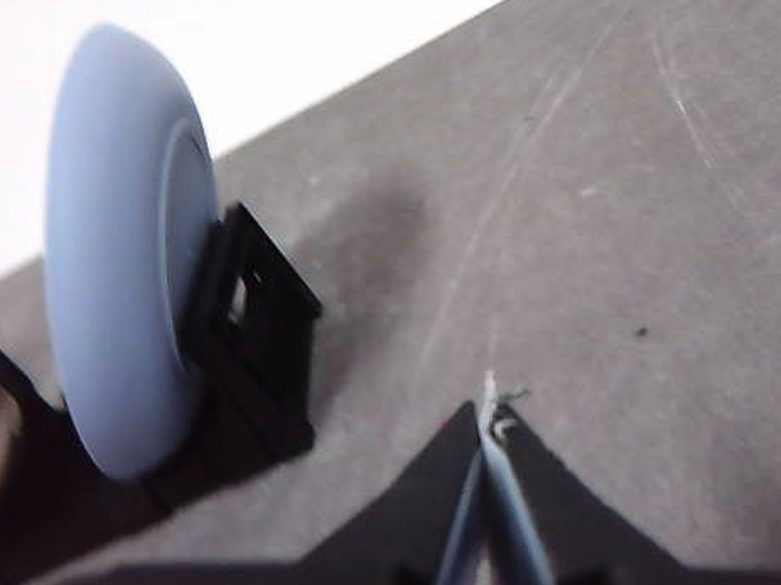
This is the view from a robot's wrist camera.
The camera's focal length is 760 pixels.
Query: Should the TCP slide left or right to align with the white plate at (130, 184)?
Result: I'd say left.
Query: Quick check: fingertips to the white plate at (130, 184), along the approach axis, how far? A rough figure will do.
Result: The white plate at (130, 184): 6 inches.
